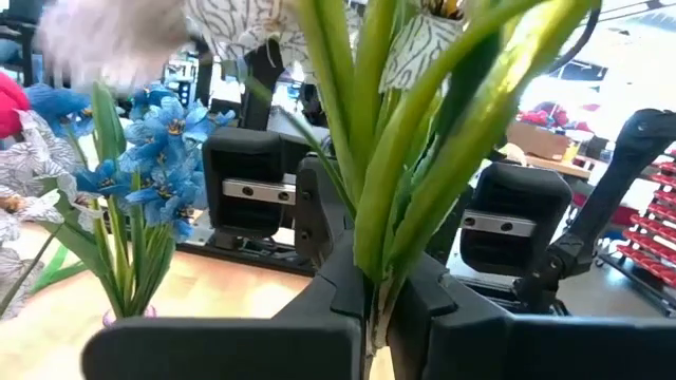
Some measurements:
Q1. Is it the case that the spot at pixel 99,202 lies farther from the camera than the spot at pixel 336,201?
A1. yes

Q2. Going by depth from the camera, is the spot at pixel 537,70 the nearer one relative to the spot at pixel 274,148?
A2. yes

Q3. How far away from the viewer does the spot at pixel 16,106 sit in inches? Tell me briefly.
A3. Close to 6.5 inches.

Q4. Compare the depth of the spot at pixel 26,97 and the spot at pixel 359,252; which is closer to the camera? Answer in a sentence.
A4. The nearer one is the spot at pixel 359,252.

